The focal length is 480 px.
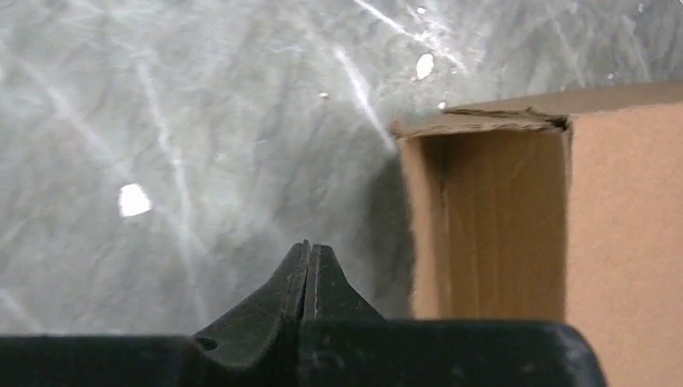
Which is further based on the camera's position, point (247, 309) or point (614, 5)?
point (614, 5)

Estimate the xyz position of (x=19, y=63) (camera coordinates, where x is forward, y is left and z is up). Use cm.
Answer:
(13.2, 9.0, 3.6)

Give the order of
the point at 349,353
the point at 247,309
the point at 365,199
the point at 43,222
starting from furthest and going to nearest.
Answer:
the point at 365,199, the point at 43,222, the point at 247,309, the point at 349,353

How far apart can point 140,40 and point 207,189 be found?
0.159 ft

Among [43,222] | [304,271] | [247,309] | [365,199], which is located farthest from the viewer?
[365,199]

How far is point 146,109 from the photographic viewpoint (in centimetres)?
14.4

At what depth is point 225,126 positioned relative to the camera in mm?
152

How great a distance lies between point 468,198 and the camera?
15.5 cm

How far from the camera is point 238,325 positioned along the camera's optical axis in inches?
3.25

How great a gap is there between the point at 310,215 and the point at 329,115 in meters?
0.04

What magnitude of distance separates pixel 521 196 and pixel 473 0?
0.08m

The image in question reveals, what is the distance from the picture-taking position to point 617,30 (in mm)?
192

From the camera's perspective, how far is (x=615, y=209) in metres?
0.12

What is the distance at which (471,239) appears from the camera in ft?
0.52

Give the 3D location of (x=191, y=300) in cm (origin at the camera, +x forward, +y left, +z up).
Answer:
(15.9, 5.0, -3.6)

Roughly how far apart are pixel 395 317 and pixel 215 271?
0.232ft

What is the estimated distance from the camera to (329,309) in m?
0.09

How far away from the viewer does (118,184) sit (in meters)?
0.14

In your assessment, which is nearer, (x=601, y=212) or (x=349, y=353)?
(x=349, y=353)

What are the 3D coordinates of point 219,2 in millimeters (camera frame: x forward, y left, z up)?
(145, 37, 58)

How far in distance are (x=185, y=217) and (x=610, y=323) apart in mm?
128

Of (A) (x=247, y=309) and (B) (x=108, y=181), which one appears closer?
(A) (x=247, y=309)

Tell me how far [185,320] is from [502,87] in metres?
0.14
